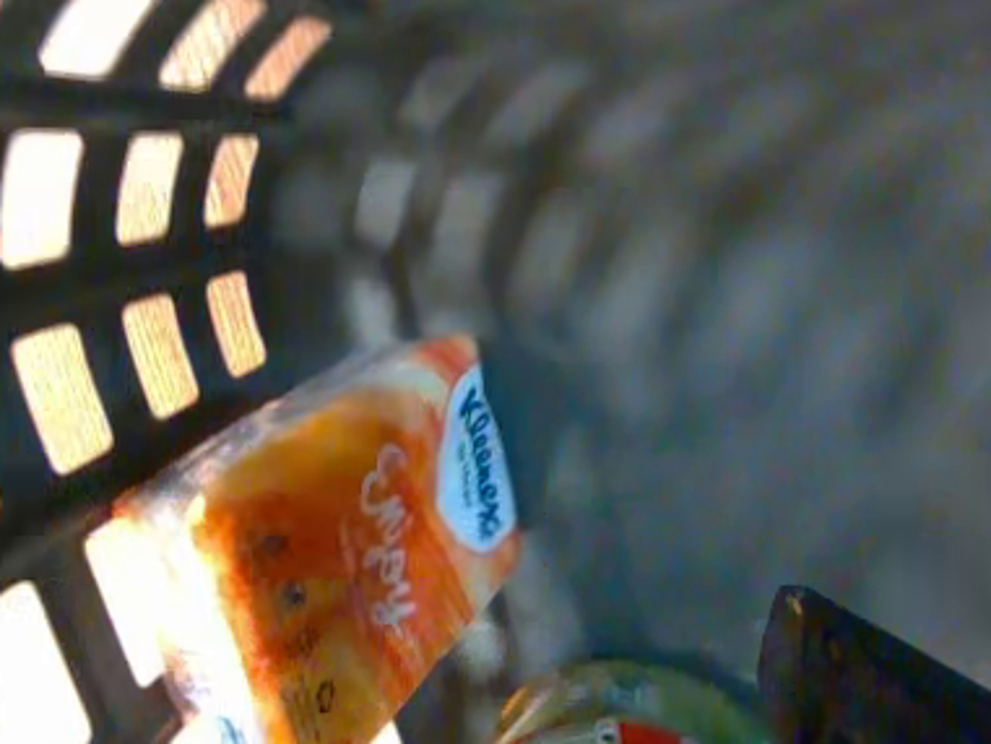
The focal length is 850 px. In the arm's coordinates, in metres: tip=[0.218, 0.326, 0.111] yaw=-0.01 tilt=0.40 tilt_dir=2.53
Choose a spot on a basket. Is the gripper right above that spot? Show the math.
Basket: pixel (66, 209)
Spot straight below the gripper: (506, 429)
Offset right in the image ≈ -0.055 m
Offset up in the image ≈ 0.044 m
Image right, in the arm's axes = (cos(yaw), sin(yaw)) = (cos(-0.01), sin(-0.01)) = (1.000, -0.010)
Image up, in the arm's axes = (-sin(yaw), cos(yaw)) = (0.010, 1.000)
Move = offset right * image right + offset up * image up = -0.055 * (1.000, -0.010) + 0.044 * (0.010, 1.000) = (-0.055, 0.045) m
New position = tip + move = (0.218, 0.326) + (-0.055, 0.045) = (0.163, 0.371) m
Length of the move = sqrt((-0.055)^2 + 0.045^2) = 0.071 m
Lined up (within 0.02 m)? 0.071 >= 0.02, so no
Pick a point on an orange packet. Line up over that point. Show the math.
Orange packet: pixel (336, 560)
Spot straight below the gripper: (506, 429)
Offset right in the image ≈ -0.016 m
Offset up in the image ≈ -0.007 m
Image right, in the arm's axes = (cos(yaw), sin(yaw)) = (cos(-0.01), sin(-0.01)) = (1.000, -0.010)
Image up, in the arm's axes = (-sin(yaw), cos(yaw)) = (0.010, 1.000)
Move = offset right * image right + offset up * image up = -0.016 * (1.000, -0.010) + (-0.007) * (0.010, 1.000) = (-0.016, -0.007) m
New position = tip + move = (0.218, 0.326) + (-0.016, -0.007) = (0.202, 0.319) m
Length of the move = sqrt((-0.016)^2 + (-0.007)^2) = 0.017 m
Already lined up (within 0.02 m)? 0.017 < 0.02, so yes
